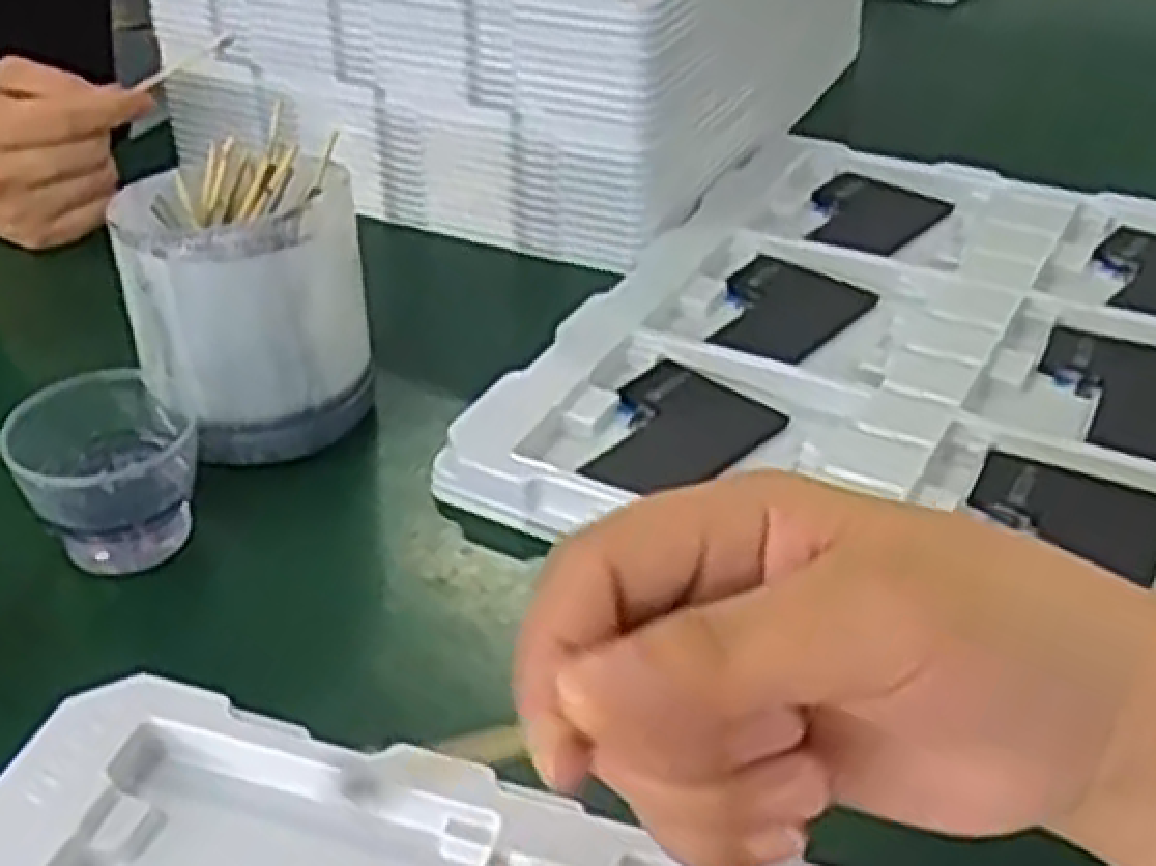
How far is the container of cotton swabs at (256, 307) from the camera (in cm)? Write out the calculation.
Endpoints: (297, 152), (295, 460)
Real size ≈ 11.5 cm
Size in the image = √((297 − 295)² + (460 − 152)²) = 308 px
Focal length ≈ 1330 px
Depth = focal length × real size ÷ size in the image = 1330 × 11.5 ÷ 308 = 49.7 cm
